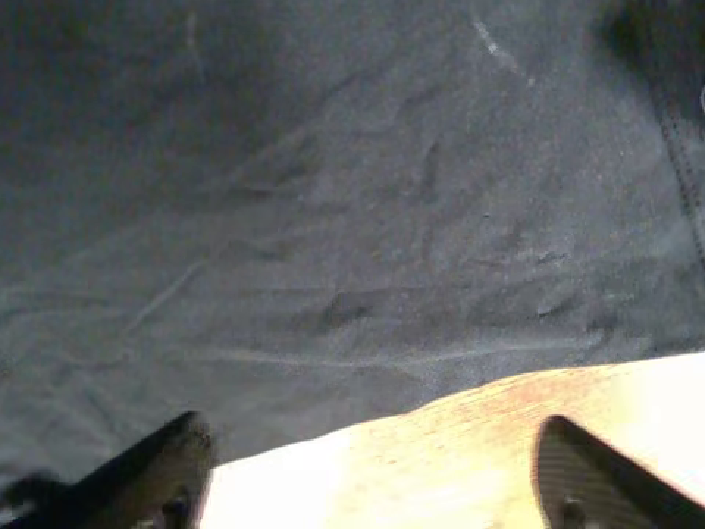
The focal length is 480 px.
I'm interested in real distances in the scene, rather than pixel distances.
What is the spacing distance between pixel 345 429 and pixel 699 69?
0.214 metres

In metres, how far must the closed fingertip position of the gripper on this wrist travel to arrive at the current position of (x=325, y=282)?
0.122

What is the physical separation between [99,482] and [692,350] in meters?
0.211

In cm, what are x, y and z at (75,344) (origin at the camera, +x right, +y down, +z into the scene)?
(-15.3, 4.4, 26.9)

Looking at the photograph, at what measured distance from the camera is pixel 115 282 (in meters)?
0.242

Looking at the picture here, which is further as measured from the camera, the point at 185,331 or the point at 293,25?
the point at 185,331

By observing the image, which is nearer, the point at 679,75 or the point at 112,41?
the point at 679,75

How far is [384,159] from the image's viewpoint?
18.2 centimetres

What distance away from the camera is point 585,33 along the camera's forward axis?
0.148m

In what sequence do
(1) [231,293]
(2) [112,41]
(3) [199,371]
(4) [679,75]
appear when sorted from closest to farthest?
1. (4) [679,75]
2. (2) [112,41]
3. (1) [231,293]
4. (3) [199,371]

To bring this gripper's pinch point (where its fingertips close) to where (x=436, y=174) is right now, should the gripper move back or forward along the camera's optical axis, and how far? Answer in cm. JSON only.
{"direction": "forward", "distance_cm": 8.5}

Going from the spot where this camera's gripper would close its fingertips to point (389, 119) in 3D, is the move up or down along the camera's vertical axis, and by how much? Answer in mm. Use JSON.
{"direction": "up", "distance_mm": 88}

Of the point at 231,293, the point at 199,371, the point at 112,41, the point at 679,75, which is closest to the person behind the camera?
the point at 679,75

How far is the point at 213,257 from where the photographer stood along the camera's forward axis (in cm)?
22.1

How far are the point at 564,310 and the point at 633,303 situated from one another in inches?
1.02

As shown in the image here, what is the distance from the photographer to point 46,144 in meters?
0.215

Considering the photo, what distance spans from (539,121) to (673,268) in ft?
0.252

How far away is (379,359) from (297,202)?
83 mm

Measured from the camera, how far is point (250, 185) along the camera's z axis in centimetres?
20.0

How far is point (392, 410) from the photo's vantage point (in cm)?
23.7

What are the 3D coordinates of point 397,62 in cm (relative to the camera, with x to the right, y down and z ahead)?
(1.6, -7.1, 16.6)

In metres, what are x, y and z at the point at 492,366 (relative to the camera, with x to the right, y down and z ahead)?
(0.063, 0.046, 0.212)

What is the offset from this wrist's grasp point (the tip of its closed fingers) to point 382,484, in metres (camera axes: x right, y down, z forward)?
(0.013, 0.087, 0.168)

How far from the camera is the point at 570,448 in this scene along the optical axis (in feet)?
0.254

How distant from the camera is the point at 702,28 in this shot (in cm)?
14.0

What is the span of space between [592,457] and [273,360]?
0.611 ft

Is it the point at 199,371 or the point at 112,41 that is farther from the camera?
the point at 199,371
